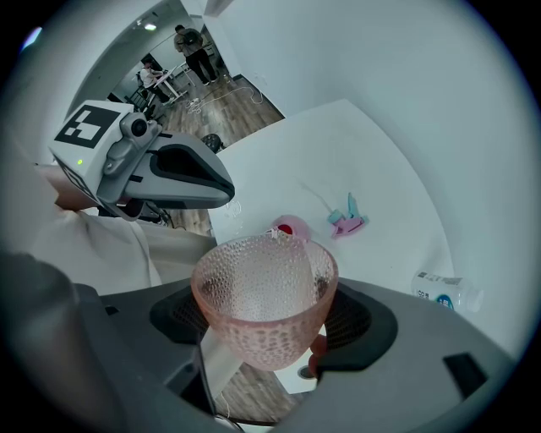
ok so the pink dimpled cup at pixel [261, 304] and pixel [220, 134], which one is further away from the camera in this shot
pixel [220, 134]
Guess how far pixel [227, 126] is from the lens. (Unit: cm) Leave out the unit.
151.3
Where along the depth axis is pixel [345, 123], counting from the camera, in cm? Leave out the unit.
32.1
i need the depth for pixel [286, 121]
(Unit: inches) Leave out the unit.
14.6
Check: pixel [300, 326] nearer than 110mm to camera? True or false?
true
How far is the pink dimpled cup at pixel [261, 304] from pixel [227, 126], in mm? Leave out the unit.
2001
